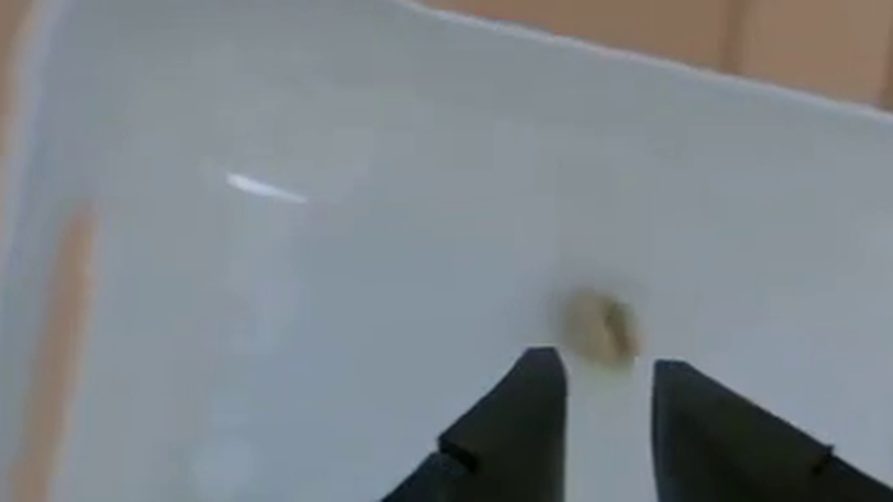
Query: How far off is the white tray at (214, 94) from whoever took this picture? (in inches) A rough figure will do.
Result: about 7 inches
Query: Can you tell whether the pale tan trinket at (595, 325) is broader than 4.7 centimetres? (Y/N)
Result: N
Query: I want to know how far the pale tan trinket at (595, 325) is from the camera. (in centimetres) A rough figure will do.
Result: about 20 centimetres
